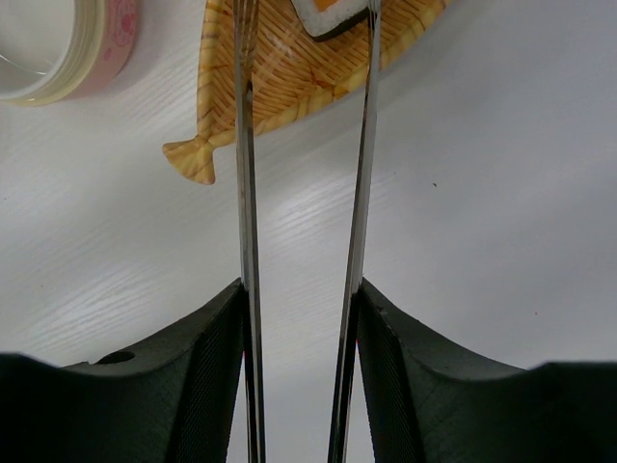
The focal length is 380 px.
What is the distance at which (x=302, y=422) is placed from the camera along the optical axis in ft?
1.141

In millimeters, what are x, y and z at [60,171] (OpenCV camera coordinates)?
(-177, -45, 267)

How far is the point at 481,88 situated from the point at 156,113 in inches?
7.97

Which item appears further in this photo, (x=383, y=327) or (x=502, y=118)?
(x=502, y=118)

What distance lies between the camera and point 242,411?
350 millimetres

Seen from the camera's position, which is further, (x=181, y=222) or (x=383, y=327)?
(x=181, y=222)

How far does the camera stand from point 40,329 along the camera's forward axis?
1.086 ft

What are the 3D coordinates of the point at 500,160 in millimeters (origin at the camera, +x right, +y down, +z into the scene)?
(122, -47, 237)

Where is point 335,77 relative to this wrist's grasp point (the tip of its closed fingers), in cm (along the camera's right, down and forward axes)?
(1.8, -10.4, 5.1)

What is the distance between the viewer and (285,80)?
212 millimetres

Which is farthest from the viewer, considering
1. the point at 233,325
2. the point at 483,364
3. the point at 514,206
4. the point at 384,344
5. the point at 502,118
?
the point at 514,206

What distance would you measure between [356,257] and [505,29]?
0.164m

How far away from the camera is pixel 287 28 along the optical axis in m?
0.210

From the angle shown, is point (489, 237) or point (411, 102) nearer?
point (411, 102)

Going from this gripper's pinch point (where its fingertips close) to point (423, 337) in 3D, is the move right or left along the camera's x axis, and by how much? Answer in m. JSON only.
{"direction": "right", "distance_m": 0.031}

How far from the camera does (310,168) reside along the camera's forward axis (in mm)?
250

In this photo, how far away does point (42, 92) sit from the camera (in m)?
0.194

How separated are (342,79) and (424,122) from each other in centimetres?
6.5

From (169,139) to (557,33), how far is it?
240 millimetres

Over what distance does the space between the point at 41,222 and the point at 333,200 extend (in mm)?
223

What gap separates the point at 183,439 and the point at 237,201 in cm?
20.5

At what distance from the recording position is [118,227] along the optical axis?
281mm

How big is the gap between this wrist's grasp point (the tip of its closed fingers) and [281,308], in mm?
155

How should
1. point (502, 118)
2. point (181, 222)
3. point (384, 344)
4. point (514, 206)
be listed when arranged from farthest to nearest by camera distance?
1. point (181, 222)
2. point (514, 206)
3. point (502, 118)
4. point (384, 344)

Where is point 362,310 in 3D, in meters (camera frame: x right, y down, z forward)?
(0.018, 0.025, 0.127)

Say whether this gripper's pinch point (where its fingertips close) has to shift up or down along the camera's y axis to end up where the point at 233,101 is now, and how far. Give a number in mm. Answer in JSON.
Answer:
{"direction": "up", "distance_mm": 92}

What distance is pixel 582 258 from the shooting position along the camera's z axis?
0.259 m
